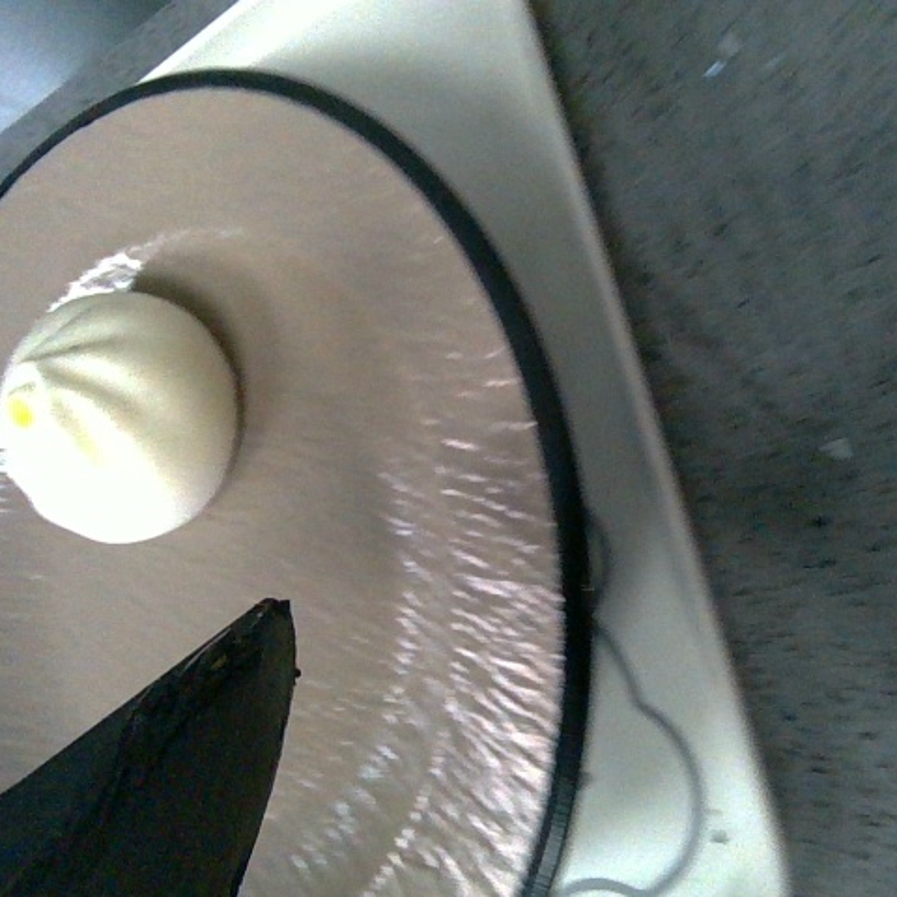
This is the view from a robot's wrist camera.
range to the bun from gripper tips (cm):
12.0
